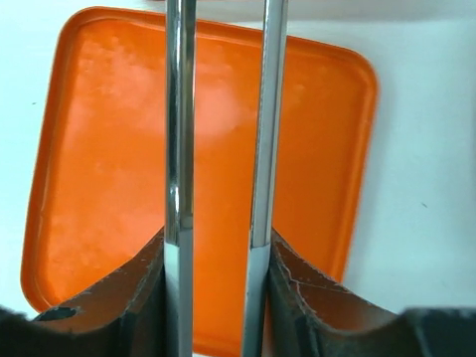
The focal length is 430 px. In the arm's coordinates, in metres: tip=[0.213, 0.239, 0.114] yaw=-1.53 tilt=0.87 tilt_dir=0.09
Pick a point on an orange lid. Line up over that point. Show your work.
Orange lid: at (95, 215)
Going straight down, the gripper lands at: (229, 207)
Error right in the picture ≈ -0.081 m
Error up in the picture ≈ -0.006 m
Picture right, in the arm's axes = (cos(yaw), sin(yaw)) = (cos(-1.53), sin(-1.53)) = (0.041, -0.999)
Picture up, in the arm's axes = (-sin(yaw), cos(yaw)) = (0.999, 0.041)
Move = error right · picture right + error up · picture up = -0.081 · (0.041, -0.999) + (-0.006) · (0.999, 0.041) = (-0.009, 0.081) m
Goal = tip + move = (0.213, 0.239) + (-0.009, 0.081) = (0.204, 0.320) m
Distance to move = √((-0.009)² + 0.081²) = 0.081 m
Lined up before the move (within 0.02 m)? 0.081 ≥ 0.02, so no
